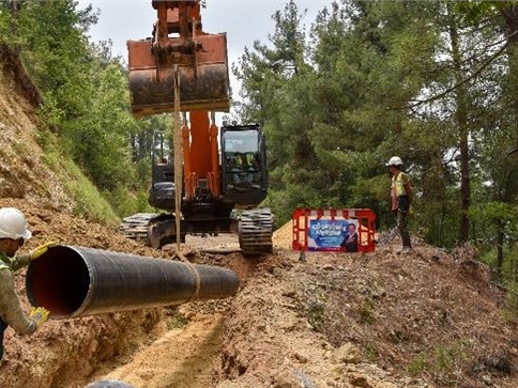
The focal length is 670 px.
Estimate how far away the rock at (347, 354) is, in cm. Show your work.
Opposite edges: (334, 355), (360, 355)
Actual span ≈ 24.8 cm
Span in pixels = 360 − 334 = 26 px
Depth = focal length × actual span ÷ span in pixels = 670 × 24.8 ÷ 26 = 639.1 cm
